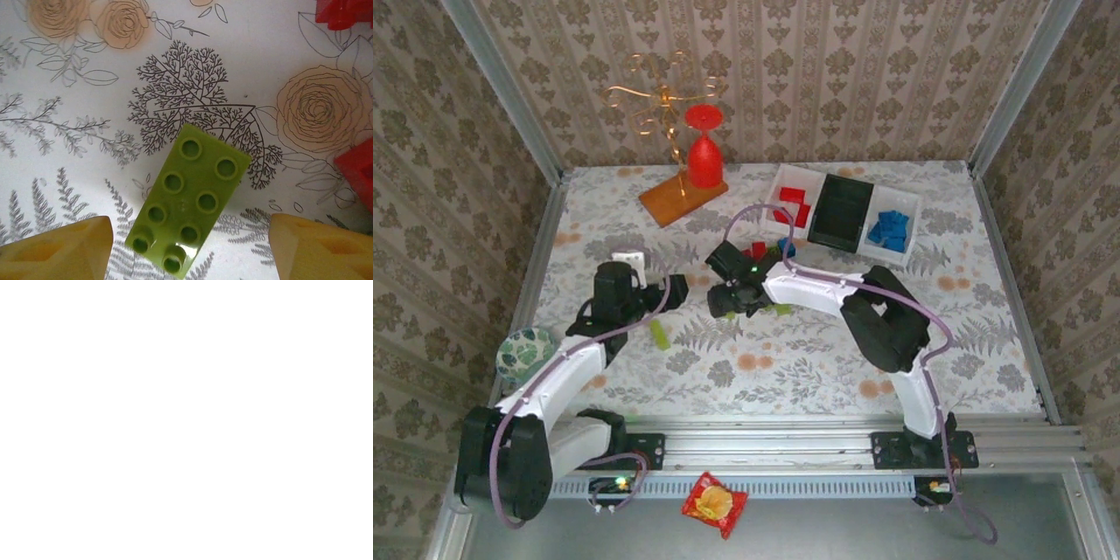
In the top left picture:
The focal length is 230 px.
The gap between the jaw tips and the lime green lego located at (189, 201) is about 0.010 metres.
